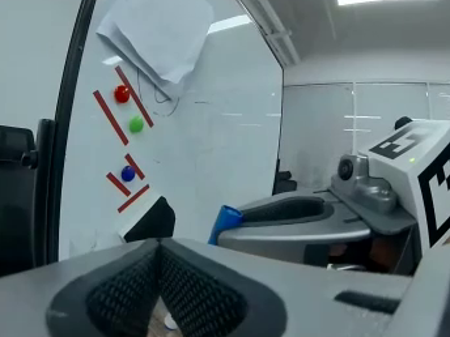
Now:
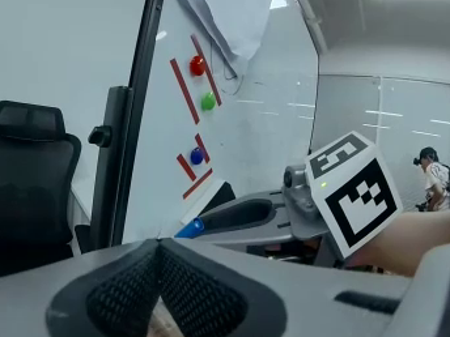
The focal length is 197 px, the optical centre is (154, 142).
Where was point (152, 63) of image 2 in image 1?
[74, 96]
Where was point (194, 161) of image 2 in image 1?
[125, 178]
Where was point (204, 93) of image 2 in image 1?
[132, 117]
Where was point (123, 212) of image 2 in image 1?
[56, 223]
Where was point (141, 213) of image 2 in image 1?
[76, 227]
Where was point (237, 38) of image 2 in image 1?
[167, 64]
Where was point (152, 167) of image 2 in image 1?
[81, 185]
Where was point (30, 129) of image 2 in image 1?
[4, 150]
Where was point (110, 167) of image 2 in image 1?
[38, 188]
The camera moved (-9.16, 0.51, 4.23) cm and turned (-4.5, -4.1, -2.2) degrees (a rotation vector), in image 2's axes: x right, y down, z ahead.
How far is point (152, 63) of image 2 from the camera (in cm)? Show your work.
Match in image 1: (74, 96)
Lens distortion: too large to triangulate
Depth by eye ≈ 23.5 cm
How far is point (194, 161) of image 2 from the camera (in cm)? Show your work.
Match in image 1: (125, 178)
Lens distortion: small
With the camera's turn undone = (125, 178) rotated by (4.5, 4.1, 2.2) degrees = (138, 161)
Disparity in x = 138 - 194 = -56 px
Pixels from centre = 138 - 154 = -16 px
Depth = (focal length · move right - pixels from centre · move ahead) / disparity = (197 · (-9.16) - (-16) · 4.23) / (-56) = (-1804.52 - (-67.68)) / (-56) = -1736.84 / (-56) = 31.0 cm
